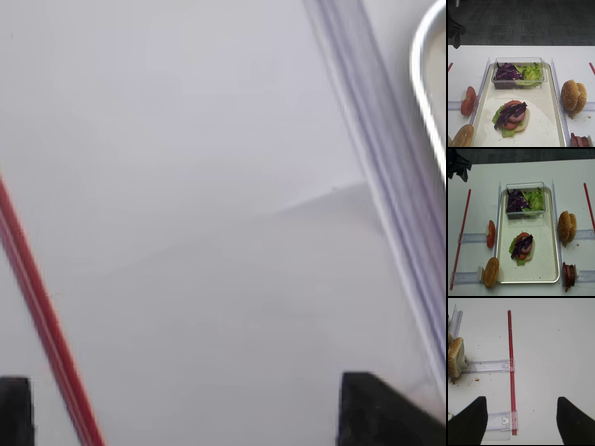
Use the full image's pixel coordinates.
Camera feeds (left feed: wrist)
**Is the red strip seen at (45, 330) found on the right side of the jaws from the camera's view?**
No.

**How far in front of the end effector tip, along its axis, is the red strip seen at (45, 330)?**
That'd be 16.6 cm.

